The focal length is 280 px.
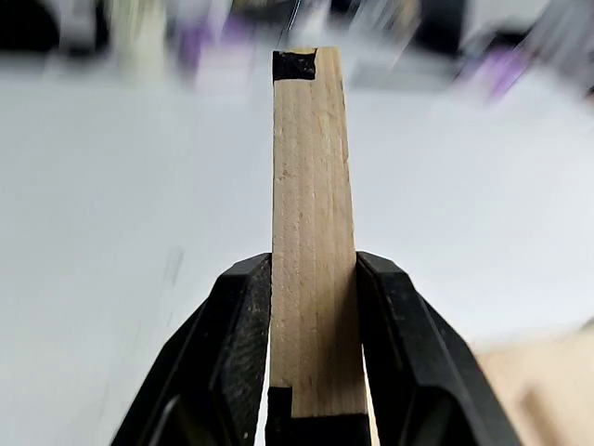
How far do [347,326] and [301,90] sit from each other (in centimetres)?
8.9

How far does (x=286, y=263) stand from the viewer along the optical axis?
0.295 feet

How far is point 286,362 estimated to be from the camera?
8.1 cm

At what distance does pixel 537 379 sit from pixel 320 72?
26.5 cm

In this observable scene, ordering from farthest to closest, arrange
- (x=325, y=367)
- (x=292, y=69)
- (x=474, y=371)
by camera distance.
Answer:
(x=292, y=69) → (x=325, y=367) → (x=474, y=371)

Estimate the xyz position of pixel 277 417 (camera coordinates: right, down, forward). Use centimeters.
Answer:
(-0.8, 4.8, 7.7)

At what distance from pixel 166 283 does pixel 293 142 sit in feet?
0.615

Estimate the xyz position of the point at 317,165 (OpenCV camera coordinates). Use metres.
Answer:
(0.005, -0.027, 0.101)

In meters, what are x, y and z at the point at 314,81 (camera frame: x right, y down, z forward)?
(0.003, -0.063, 0.111)

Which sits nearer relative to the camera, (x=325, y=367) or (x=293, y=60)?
(x=325, y=367)

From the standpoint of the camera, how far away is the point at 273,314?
8.5 cm

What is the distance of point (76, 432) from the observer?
155 millimetres

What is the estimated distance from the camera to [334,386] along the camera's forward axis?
0.079m

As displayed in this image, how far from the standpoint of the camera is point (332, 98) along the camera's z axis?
0.356 feet

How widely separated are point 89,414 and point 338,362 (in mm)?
171

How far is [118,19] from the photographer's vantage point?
371 mm

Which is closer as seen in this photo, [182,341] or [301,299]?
[182,341]

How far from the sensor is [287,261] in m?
0.090

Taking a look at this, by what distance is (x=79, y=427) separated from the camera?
0.515ft

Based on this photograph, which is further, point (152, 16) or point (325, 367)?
point (152, 16)

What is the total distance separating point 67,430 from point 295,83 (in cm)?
21.7

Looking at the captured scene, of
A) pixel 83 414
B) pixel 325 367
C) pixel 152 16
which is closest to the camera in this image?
pixel 325 367

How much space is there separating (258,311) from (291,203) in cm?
4.0
